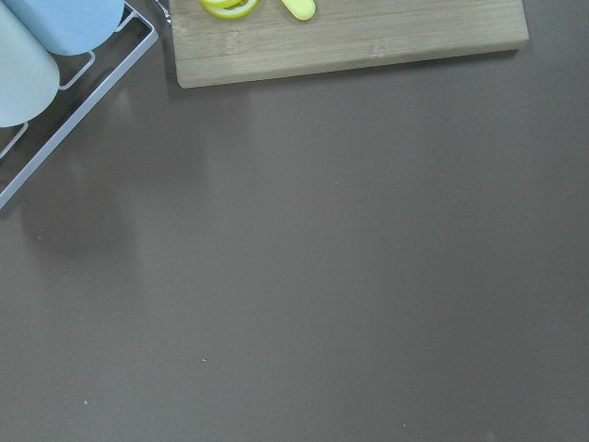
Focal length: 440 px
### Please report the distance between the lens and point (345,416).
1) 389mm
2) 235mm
1)

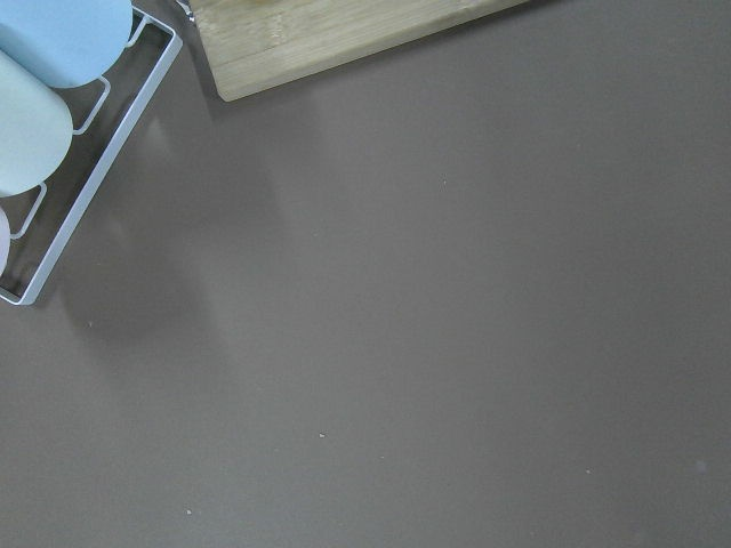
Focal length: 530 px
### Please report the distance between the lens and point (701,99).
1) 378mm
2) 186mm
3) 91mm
1)

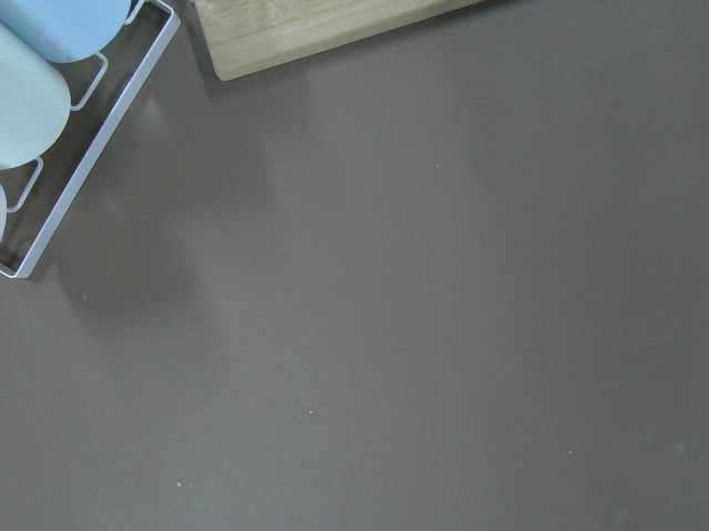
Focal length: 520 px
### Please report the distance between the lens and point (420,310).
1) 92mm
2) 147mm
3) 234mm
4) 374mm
4)

